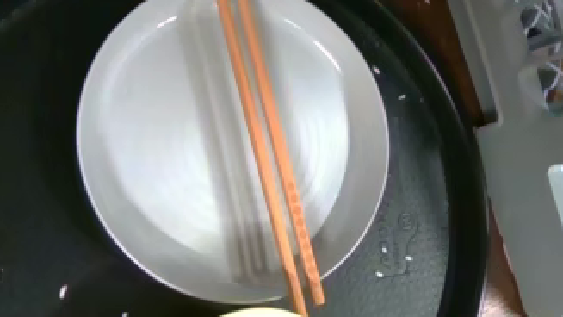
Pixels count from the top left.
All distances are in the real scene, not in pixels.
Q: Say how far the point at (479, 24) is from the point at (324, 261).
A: Around 201 mm
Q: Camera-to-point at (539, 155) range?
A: Around 376 mm
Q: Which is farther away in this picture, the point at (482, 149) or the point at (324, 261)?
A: The point at (482, 149)
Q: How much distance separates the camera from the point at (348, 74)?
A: Around 371 mm
